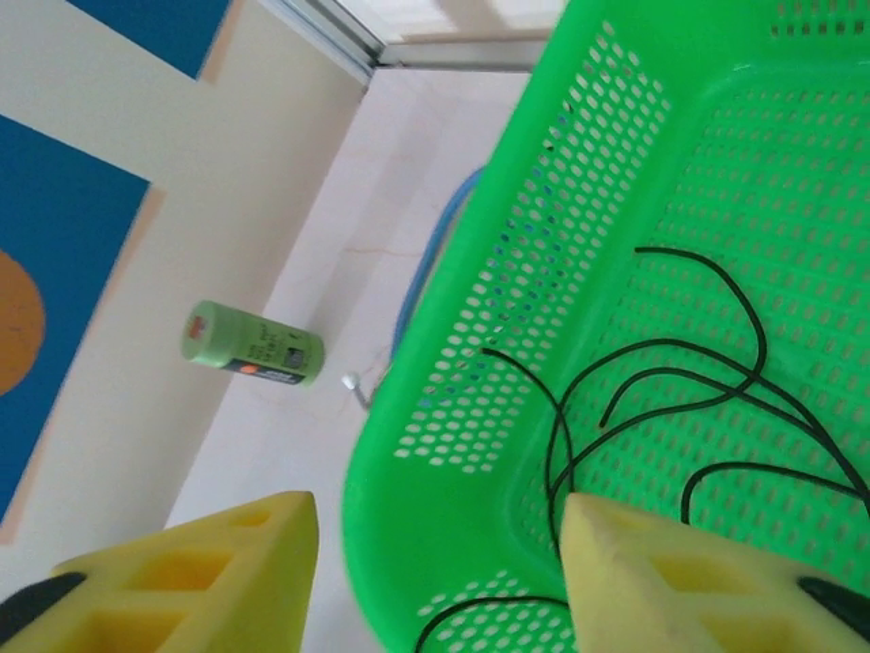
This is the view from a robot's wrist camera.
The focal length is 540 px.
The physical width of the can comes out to 46 mm.
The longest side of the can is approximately 114 mm.
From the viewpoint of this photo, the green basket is 297 mm away.
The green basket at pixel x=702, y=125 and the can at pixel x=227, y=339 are 350 mm apart.
